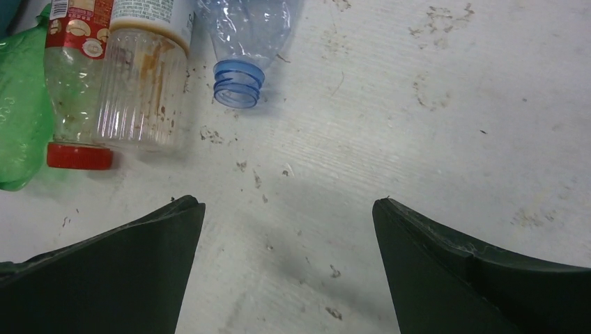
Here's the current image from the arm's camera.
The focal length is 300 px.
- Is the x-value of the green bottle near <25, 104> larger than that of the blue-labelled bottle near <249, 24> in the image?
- No
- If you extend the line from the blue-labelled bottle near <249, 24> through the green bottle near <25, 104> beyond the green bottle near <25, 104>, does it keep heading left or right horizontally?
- Left
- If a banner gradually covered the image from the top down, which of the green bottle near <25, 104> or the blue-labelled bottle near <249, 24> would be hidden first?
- The blue-labelled bottle
